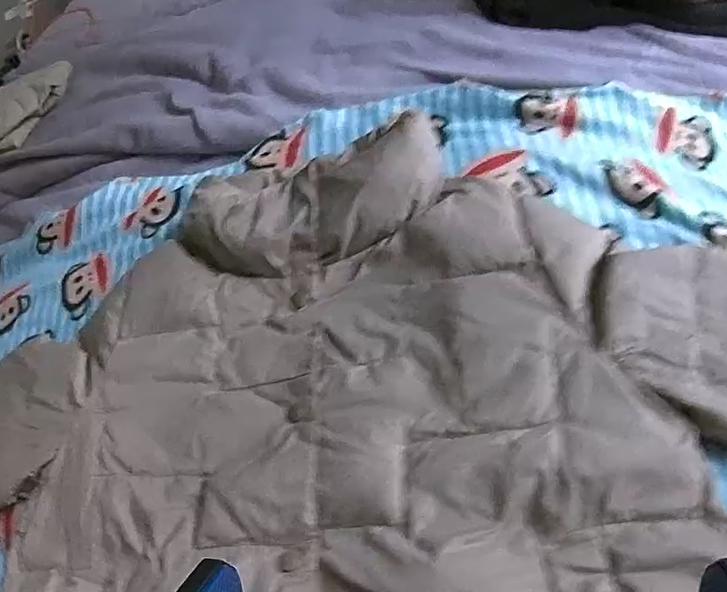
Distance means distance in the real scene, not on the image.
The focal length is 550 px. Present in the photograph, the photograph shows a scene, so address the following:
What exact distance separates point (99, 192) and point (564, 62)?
22.75 inches

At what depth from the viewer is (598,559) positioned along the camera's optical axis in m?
0.266

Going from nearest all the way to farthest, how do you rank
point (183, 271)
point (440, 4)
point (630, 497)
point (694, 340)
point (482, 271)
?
point (630, 497), point (694, 340), point (482, 271), point (183, 271), point (440, 4)

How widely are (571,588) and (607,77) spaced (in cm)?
56.1

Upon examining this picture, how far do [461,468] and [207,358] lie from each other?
223 millimetres

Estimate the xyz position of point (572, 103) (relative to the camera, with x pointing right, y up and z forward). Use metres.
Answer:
(0.207, 0.213, 0.530)

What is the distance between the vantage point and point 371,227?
440 millimetres

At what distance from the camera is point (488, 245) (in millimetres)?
410

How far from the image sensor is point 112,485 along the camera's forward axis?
37.3 centimetres

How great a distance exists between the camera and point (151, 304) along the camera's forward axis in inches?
18.38

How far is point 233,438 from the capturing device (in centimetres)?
37.5

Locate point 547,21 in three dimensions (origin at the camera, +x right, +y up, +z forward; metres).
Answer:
(0.226, 0.388, 0.658)

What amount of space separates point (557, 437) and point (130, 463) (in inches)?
12.18

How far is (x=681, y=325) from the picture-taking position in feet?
1.126

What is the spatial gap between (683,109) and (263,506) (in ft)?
1.874

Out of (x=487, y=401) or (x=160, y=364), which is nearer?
(x=487, y=401)

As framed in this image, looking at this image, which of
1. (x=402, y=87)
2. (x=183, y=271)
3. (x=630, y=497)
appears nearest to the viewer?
(x=630, y=497)

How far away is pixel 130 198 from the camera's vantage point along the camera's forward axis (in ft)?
2.016

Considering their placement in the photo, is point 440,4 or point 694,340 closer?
point 694,340

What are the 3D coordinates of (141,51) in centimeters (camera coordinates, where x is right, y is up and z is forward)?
(-42.0, 46.2, 88.8)

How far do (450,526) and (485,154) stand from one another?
13.83 inches

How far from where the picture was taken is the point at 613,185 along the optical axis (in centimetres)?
46.8

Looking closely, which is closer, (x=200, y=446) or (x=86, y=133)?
(x=200, y=446)
